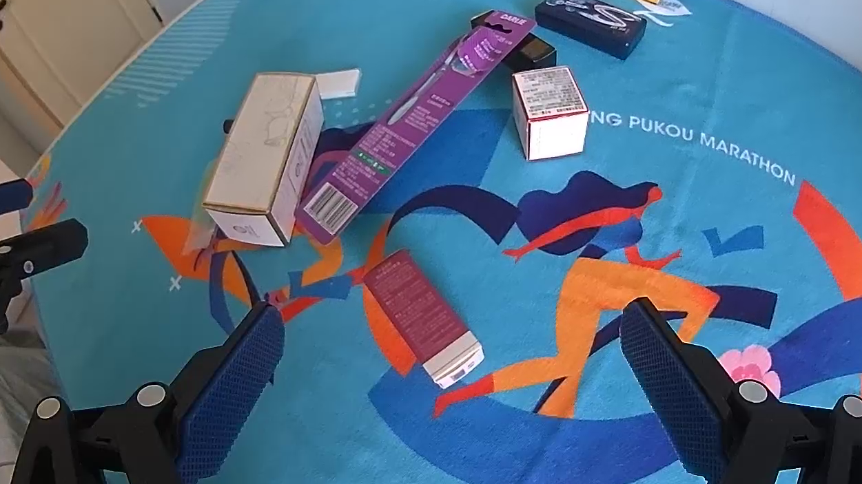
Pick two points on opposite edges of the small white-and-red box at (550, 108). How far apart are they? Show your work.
Actual span: about 5.9 cm
Endpoints: (544, 68), (558, 157)
Span in pixels = sqrt((558 - 544)^2 + (157 - 68)^2) = 90 px
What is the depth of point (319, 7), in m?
0.426
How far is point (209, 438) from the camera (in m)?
0.065
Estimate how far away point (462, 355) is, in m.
0.187
